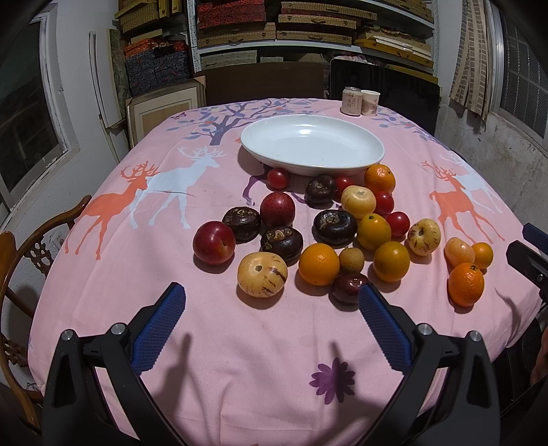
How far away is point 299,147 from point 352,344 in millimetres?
331

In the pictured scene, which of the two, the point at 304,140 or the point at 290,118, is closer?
the point at 304,140

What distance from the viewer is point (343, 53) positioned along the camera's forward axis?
1.078 m

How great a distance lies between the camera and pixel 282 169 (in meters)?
0.279

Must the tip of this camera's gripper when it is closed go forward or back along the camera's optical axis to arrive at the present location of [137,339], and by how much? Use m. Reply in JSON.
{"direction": "back", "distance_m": 0.072}

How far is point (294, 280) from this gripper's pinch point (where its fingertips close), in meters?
0.061

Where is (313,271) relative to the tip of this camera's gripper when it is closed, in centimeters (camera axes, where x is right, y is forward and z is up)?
(3.5, 3.4, -0.2)

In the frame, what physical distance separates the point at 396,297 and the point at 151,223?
290 mm

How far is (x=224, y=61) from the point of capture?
3.663 ft

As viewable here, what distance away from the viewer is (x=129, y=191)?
0.969ft

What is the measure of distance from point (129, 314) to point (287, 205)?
193mm

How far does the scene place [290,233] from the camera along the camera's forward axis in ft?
0.656

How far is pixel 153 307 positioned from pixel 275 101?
2.439 feet

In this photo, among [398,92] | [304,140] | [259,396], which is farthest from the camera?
[398,92]

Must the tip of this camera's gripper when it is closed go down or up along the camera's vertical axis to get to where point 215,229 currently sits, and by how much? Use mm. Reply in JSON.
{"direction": "up", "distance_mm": 32}

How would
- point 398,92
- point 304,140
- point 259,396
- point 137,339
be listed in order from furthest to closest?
point 398,92
point 304,140
point 259,396
point 137,339

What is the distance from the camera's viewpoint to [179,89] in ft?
3.735

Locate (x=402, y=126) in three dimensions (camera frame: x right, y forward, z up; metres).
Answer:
(0.409, 0.505, 0.308)

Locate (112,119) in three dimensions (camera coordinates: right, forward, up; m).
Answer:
(-1.169, 1.078, 0.786)

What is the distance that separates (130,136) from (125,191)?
141.7 cm

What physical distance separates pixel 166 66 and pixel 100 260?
1.630 m

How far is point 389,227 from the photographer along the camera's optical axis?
0.188 metres

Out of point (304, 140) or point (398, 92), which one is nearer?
point (304, 140)

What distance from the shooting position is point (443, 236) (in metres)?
0.205

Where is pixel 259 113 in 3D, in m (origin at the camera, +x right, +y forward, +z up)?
(-0.034, 0.570, 0.337)

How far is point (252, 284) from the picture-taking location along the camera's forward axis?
0.156m
